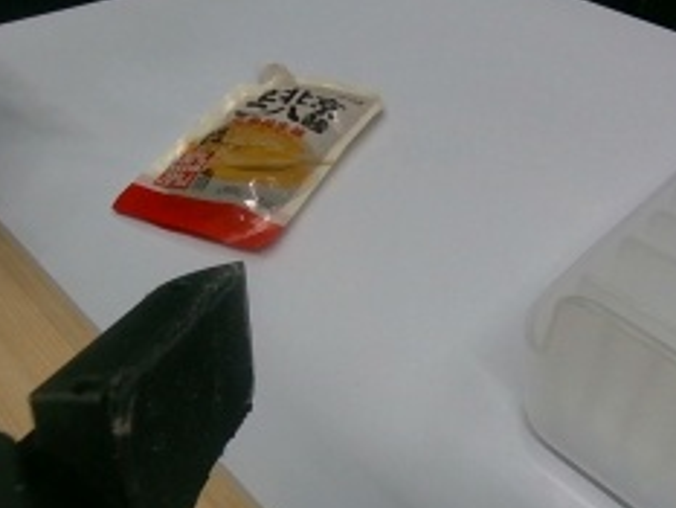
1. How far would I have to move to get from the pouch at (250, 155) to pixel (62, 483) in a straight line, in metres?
About 0.300 meters.
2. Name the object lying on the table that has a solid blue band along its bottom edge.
The band on the packet is red, not blue.
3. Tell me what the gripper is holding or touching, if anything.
Nothing that can be seen.
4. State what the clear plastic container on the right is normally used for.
It is normally used for holding or storing things.
